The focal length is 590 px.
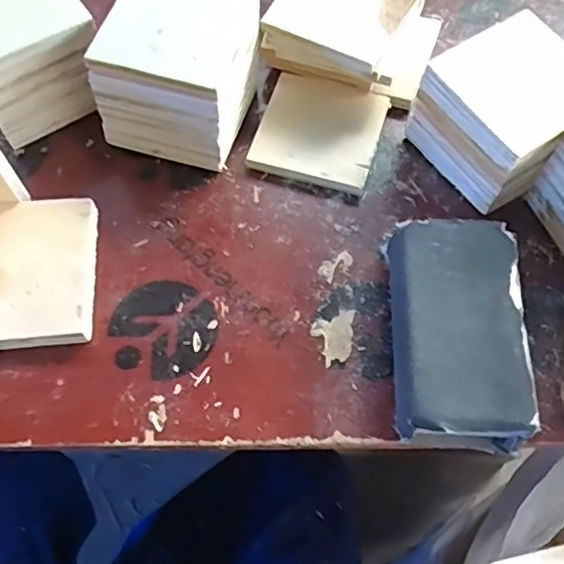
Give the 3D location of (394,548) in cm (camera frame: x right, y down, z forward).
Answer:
(17.4, 41.1, 87.9)

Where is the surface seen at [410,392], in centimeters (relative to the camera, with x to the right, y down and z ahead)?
(7.4, 6.4, 33.2)

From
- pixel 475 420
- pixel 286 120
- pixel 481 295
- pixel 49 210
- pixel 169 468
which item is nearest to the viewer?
pixel 475 420

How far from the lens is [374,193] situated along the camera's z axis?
0.437 meters

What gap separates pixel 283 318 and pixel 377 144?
16.2 centimetres

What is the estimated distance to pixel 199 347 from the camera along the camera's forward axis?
38.0cm

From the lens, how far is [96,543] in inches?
35.66

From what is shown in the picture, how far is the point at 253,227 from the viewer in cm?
41.9

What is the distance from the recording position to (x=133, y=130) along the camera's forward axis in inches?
16.83

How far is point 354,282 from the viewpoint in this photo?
0.400 metres

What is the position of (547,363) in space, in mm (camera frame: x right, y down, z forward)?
(172, 53, 374)

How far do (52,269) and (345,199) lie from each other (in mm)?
208

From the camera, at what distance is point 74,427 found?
35.0cm

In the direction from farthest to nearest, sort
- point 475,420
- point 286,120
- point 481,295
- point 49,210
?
point 286,120 → point 49,210 → point 481,295 → point 475,420

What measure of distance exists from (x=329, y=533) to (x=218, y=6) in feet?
1.379

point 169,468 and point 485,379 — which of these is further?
point 169,468

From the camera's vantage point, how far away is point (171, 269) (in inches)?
15.82

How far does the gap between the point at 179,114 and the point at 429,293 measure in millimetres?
204

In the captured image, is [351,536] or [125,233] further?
[351,536]

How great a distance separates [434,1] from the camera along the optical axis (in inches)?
20.62

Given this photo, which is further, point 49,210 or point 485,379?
point 49,210

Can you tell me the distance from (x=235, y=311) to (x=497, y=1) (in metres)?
0.371

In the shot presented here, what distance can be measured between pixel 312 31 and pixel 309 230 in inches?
5.40
